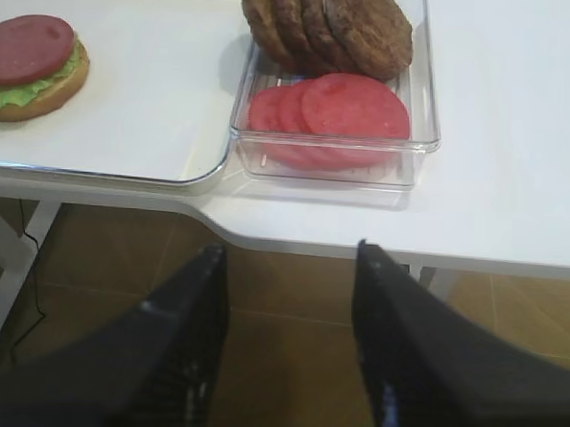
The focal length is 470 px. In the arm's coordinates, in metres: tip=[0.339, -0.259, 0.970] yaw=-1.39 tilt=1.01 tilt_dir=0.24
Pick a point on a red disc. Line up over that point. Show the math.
Red disc: pixel (26, 48)
Going straight down, the gripper lands at: (314, 402)
Error right in the picture: about -0.221 m
Error up in the picture: about 0.255 m
Picture right, in the arm's axes = (cos(yaw), sin(yaw)) = (cos(-1.39), sin(-1.39)) = (0.180, -0.984)
Picture up, in the arm's axes = (-sin(yaw), cos(yaw)) = (0.984, 0.180)
Move = error right * picture right + error up * picture up = -0.221 * (0.180, -0.984) + 0.255 * (0.984, 0.180) = (0.211, 0.263) m
Goal = tip + move = (0.339, -0.259) + (0.211, 0.263) = (0.550, 0.004) m
Length of the move = sqrt(0.211^2 + 0.263^2) = 0.337 m
Lined up already (within 0.02 m)? 0.337 >= 0.02, so no
